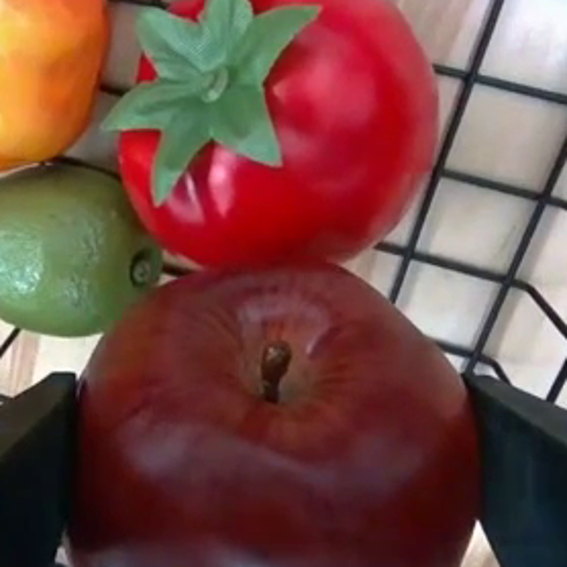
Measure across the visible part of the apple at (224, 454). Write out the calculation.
Physical size ≈ 5.6 cm
Endpoints: (78, 454), (476, 454)
Apparent size = 476 - 78 = 398 px
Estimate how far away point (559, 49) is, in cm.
16.1
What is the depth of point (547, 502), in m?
0.081
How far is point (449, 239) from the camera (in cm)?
18.6
